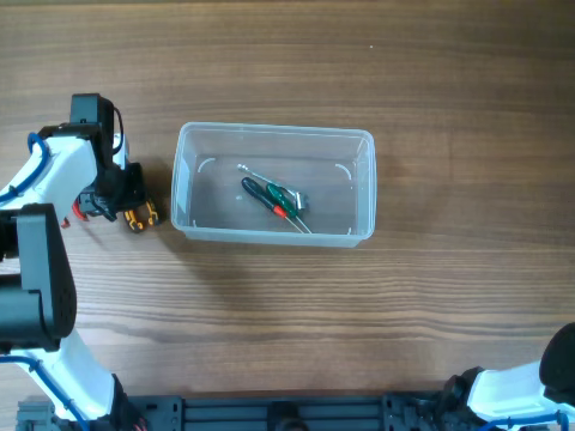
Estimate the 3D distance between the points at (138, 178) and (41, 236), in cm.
37.8
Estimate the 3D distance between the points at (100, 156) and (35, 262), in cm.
23.8
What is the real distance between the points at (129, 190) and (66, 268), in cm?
34.1
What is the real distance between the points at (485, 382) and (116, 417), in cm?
46.1
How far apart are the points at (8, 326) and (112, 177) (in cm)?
32.9
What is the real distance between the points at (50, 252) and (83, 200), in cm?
38.0
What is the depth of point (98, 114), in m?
0.76
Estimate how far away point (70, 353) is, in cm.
57.0
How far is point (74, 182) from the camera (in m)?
0.61
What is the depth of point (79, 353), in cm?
60.1
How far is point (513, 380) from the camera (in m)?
0.60
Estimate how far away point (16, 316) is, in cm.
47.8
